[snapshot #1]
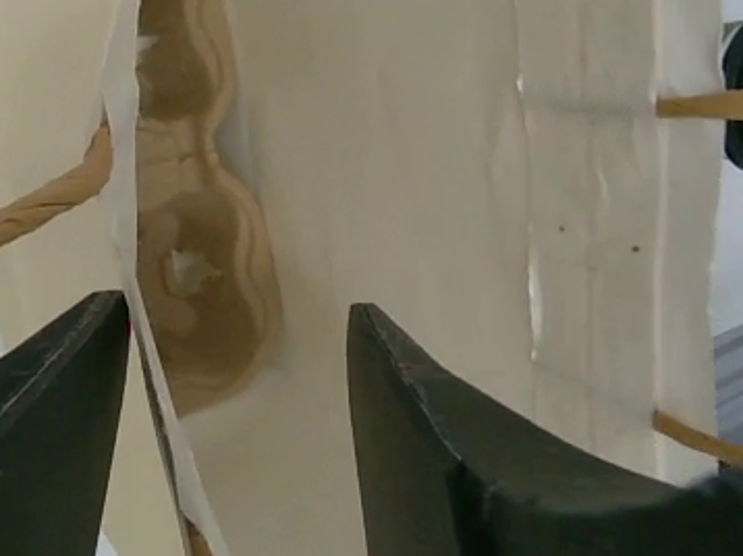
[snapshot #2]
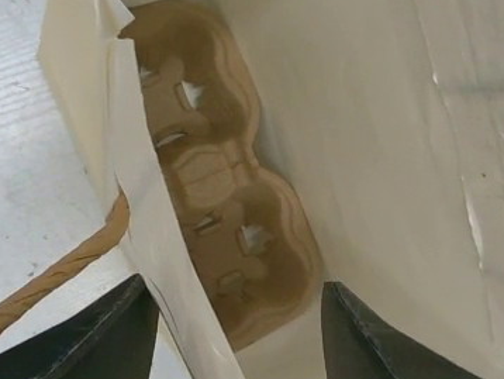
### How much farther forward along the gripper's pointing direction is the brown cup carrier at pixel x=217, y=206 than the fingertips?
approx. 15.4 centimeters

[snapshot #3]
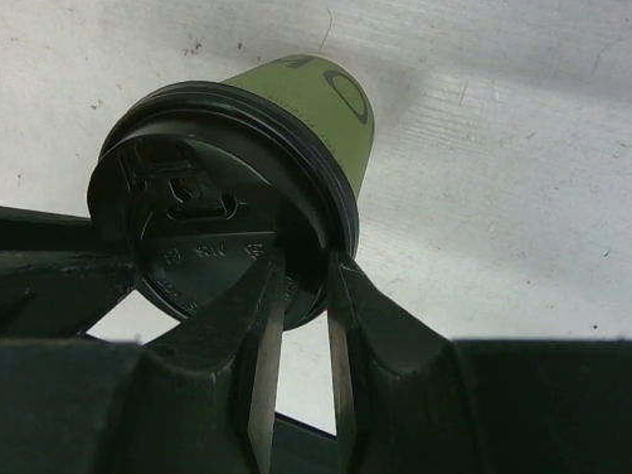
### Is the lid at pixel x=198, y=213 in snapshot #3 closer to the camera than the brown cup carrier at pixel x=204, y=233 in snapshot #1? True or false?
true

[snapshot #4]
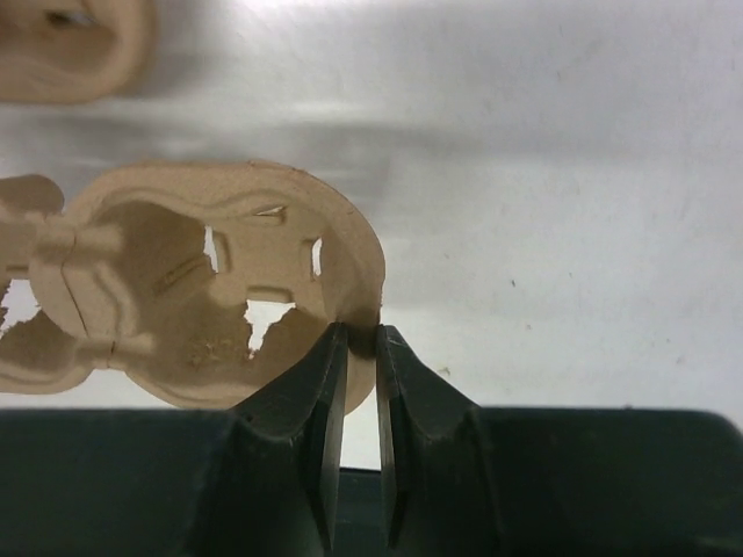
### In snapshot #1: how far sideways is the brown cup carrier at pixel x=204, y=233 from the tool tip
left: 2.3 centimeters

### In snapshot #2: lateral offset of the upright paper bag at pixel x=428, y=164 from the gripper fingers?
right: 7.4 centimeters

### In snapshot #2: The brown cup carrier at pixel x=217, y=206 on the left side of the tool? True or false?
true

